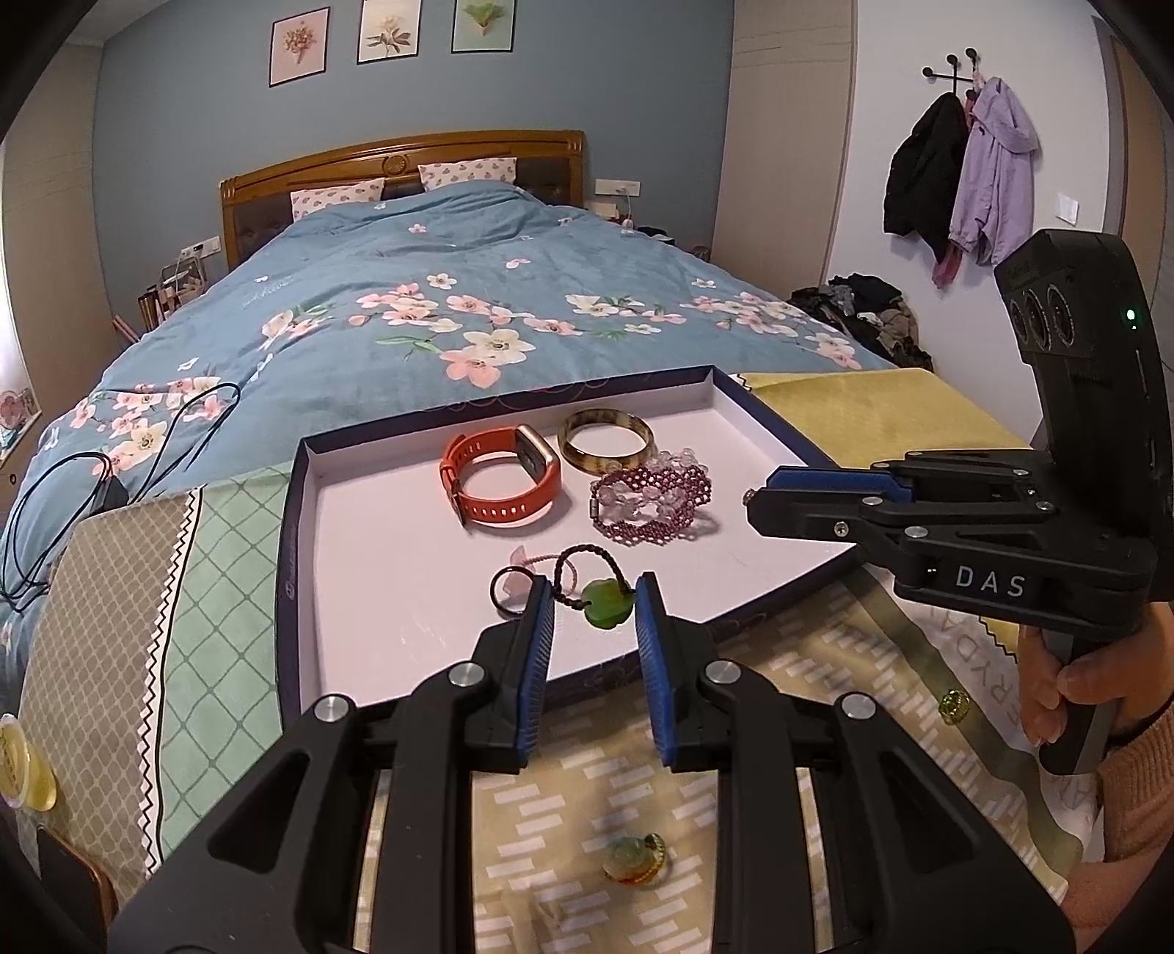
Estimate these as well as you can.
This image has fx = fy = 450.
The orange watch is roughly 62mm across.
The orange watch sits 244mm from the camera.
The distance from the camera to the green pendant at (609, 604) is 124mm.
